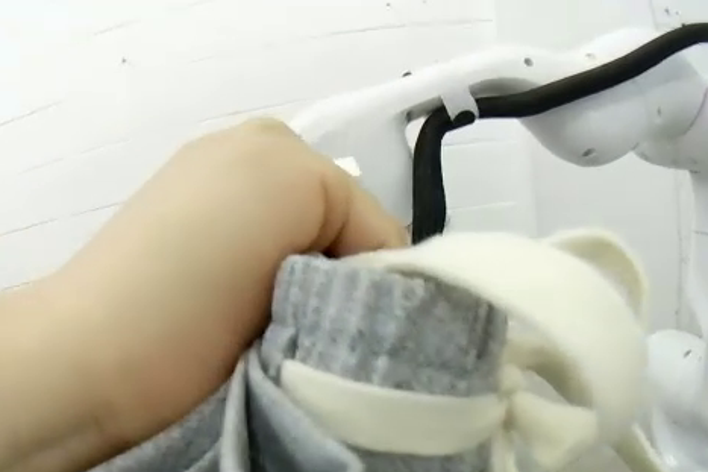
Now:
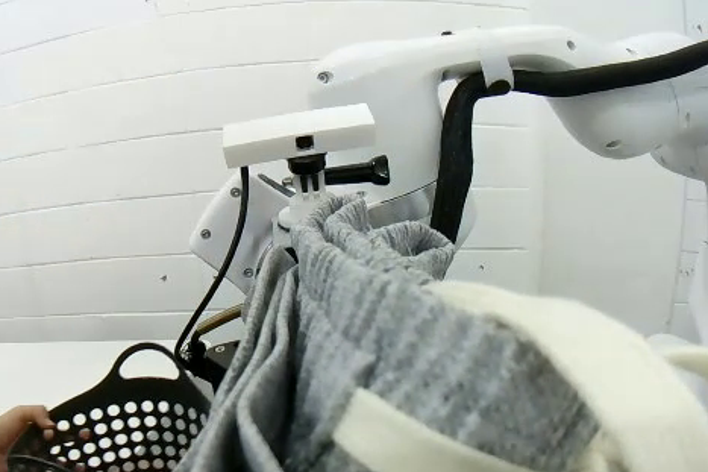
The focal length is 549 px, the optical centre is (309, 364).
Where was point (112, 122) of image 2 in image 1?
[105, 186]
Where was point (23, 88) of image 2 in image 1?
[14, 162]
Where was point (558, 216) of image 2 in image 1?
[554, 224]
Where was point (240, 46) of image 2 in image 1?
[219, 97]
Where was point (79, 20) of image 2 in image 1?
[60, 89]
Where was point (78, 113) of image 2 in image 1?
[70, 181]
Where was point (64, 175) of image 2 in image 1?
[64, 243]
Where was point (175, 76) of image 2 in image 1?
[160, 135]
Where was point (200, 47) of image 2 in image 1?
[181, 103]
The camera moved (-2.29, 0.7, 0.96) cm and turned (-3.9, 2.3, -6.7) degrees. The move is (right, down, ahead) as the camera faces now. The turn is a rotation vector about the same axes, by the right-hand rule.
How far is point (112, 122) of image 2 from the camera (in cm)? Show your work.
Same point in image 1: (105, 186)
Lens distortion: too large to triangulate
Depth: about 145.7 cm
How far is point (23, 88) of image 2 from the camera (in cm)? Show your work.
Same point in image 1: (14, 162)
Lens distortion: too large to triangulate
Depth: about 140.6 cm
